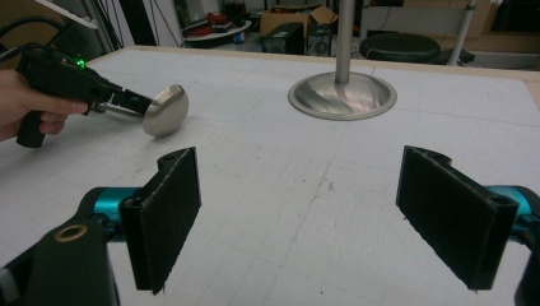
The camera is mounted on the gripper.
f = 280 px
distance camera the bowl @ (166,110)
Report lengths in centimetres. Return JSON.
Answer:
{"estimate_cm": 30.7}
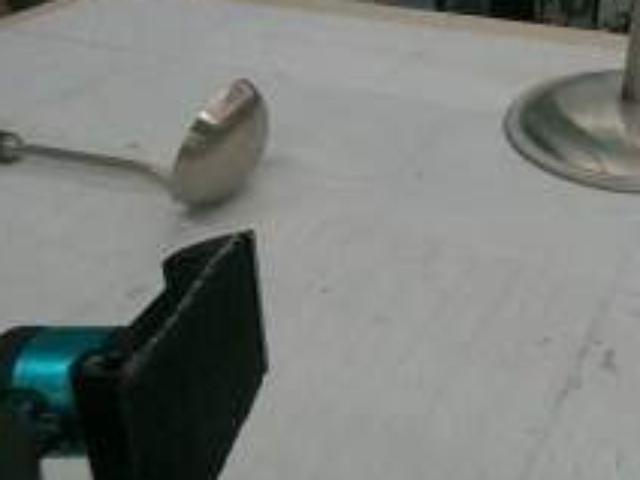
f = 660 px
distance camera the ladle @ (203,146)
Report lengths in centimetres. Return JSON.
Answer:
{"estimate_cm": 31.1}
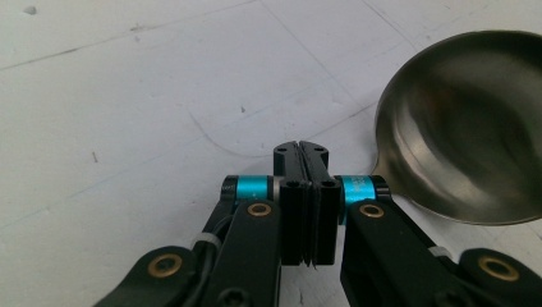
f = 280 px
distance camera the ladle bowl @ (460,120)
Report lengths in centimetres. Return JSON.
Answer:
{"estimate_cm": 9.0}
